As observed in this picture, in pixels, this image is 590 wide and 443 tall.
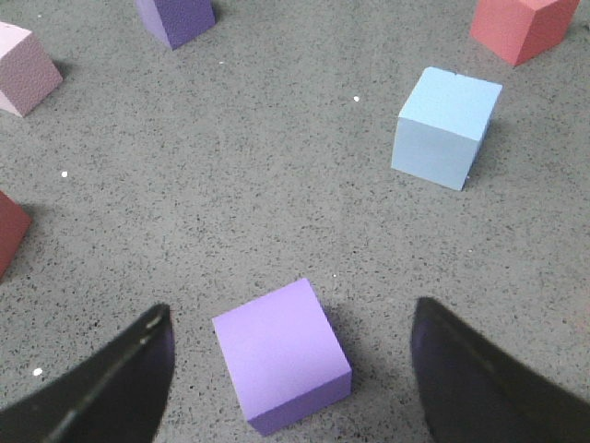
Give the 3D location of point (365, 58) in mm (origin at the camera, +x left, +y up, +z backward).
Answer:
(-74, 154, -461)

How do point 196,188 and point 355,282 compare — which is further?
point 196,188

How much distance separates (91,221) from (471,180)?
316 mm

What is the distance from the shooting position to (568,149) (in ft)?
1.243

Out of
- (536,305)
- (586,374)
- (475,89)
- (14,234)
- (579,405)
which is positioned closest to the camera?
(579,405)

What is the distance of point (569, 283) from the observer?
31.7cm

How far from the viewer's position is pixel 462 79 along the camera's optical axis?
0.350 m

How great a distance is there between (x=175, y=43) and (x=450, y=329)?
1.560ft

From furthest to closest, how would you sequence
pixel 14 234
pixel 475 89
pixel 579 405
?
pixel 14 234 > pixel 475 89 > pixel 579 405

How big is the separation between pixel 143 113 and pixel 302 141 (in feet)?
0.536

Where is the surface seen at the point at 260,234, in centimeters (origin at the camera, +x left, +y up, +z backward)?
(2.5, -1.9, -36.1)

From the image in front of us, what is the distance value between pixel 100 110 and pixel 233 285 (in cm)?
24.3

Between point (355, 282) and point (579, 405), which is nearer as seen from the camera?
point (579, 405)

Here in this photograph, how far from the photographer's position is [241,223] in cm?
36.7

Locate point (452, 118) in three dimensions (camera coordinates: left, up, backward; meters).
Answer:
(-0.116, 0.067, -0.330)

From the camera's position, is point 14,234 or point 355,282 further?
point 14,234

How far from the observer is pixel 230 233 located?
1.195 feet

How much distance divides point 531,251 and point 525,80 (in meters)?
0.181

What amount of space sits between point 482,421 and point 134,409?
0.170ft

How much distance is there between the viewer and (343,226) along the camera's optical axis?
35.8 cm

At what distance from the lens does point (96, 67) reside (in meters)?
0.490

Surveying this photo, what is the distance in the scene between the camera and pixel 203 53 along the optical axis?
488 mm

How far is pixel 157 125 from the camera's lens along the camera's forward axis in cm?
43.6
